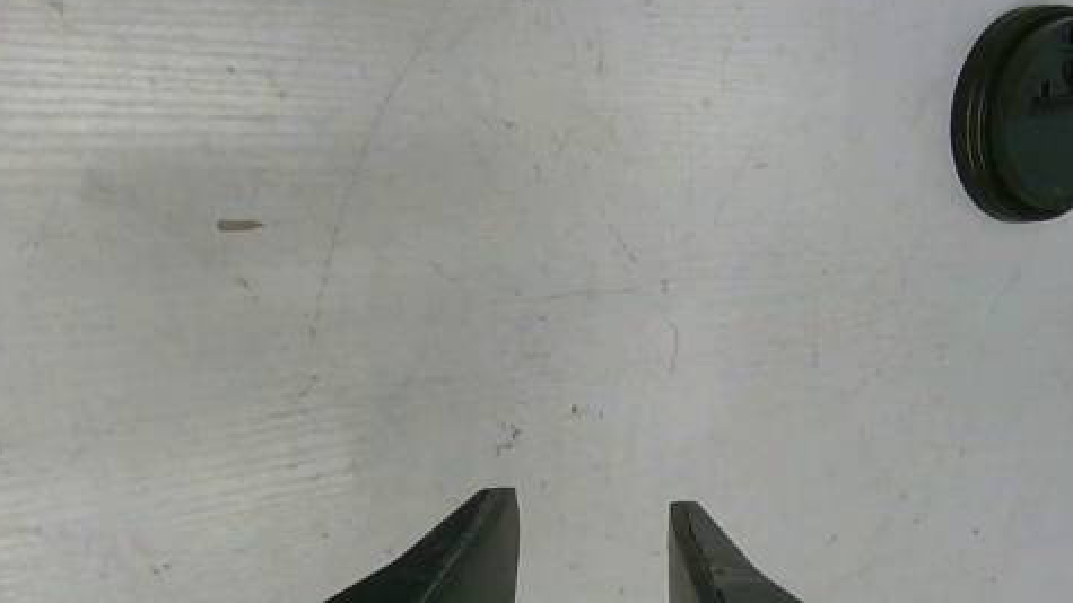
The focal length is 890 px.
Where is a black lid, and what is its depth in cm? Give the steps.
Location: (1042, 111)
Edge pixels: (1043, 7), (1043, 217)
Apparent span = 217 - 7 = 210 px
Real span ≈ 8.5 cm
Depth = focal length · real span / apparent span = 890 · 8.5 / 210 = 36.0 cm
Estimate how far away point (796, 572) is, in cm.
39.4
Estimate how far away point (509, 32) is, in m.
0.28
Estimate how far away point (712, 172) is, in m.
0.33
